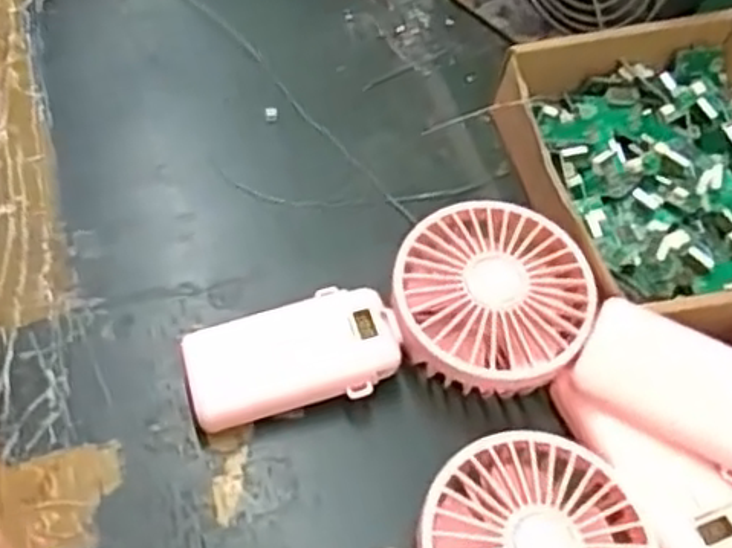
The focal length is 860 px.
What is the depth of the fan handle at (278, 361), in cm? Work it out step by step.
Opposite edges: (186, 385), (399, 332)
Real size ≈ 10.1 cm
Size in pixels = √((399 - 186)² + (385 - 332)²) = 219 px
Depth = focal length · real size / size in pixels = 860 · 10.1 / 219 = 39.7 cm
